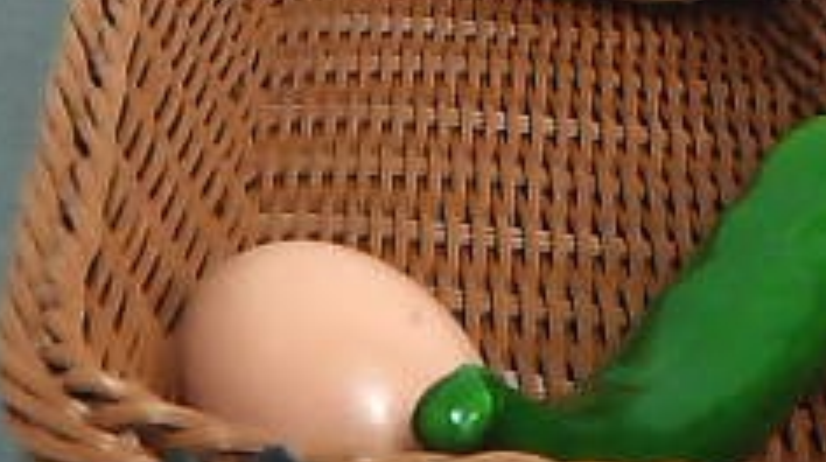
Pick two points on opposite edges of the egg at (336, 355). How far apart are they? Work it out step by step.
Real span ≈ 4.0 cm
Endpoints: (192, 291), (422, 394)
Span in the image = √((422 − 192)² + (394 − 291)²) = 252 px
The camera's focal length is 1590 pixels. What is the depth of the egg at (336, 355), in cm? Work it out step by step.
Depth = focal length × real span / span in the image = 1590 × 4.0 / 252 = 25.2 cm
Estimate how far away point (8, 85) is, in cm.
37.9
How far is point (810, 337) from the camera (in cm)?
26.8
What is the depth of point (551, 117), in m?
0.36
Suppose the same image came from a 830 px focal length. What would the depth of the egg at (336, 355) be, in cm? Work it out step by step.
Depth = focal length × real span / span in the image = 830 × 4.0 / 252 = 13.2 cm
